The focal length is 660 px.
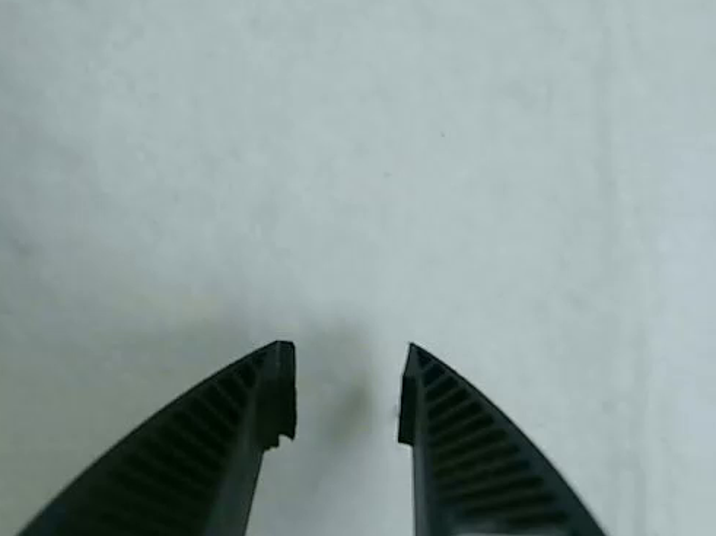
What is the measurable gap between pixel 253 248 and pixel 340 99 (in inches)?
1.51

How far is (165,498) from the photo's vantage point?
3.52 inches

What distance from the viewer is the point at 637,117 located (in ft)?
0.489

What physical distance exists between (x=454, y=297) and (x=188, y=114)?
0.230 ft

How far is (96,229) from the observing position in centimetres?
13.9

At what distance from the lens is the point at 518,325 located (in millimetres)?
143

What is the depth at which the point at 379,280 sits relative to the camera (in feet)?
0.465

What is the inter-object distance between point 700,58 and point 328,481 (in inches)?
4.90

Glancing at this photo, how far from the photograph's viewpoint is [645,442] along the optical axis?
142 millimetres

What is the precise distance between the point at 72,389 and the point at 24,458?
17 millimetres

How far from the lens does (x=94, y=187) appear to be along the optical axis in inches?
5.49

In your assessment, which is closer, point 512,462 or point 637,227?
point 512,462

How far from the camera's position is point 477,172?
0.478ft

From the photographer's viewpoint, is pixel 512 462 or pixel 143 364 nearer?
pixel 512 462

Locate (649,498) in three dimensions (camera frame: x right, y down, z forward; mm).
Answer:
(61, 49, 141)

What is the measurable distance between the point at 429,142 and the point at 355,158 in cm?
1.7

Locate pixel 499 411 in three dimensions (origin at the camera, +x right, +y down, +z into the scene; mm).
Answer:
(23, 23, 108)

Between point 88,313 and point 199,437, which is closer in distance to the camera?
point 199,437

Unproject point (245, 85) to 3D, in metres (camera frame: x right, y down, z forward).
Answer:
(-0.025, -0.040, 0.144)

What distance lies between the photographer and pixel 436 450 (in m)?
0.101

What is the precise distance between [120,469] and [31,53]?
0.318ft
